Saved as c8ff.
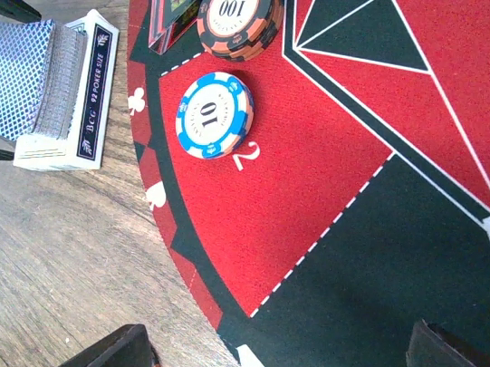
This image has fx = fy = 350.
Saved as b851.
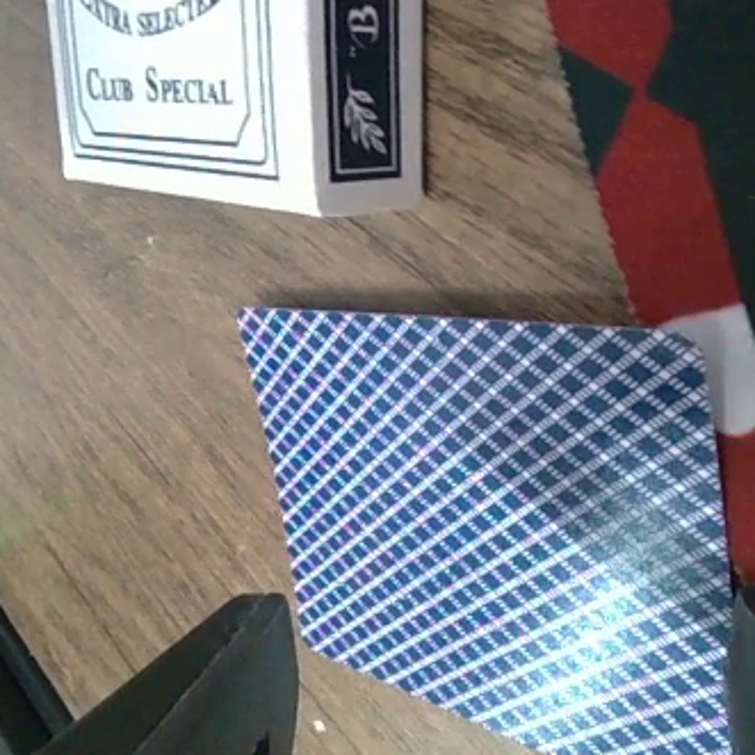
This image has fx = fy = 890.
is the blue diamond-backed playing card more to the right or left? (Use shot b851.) Right
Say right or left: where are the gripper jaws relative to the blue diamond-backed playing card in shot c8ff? Right
